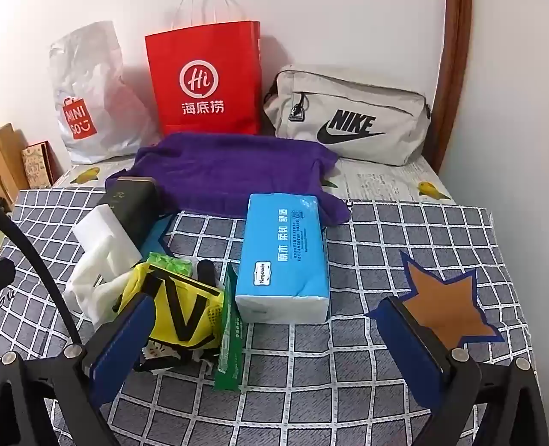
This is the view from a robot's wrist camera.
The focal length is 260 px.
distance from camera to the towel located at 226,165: 49.4 cm.
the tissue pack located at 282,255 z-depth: 26.1 cm.
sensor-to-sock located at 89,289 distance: 21.3 cm.
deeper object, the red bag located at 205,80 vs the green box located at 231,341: The red bag.
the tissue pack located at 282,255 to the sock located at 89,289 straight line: 20.3 cm.
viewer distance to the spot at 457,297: 27.5 cm.
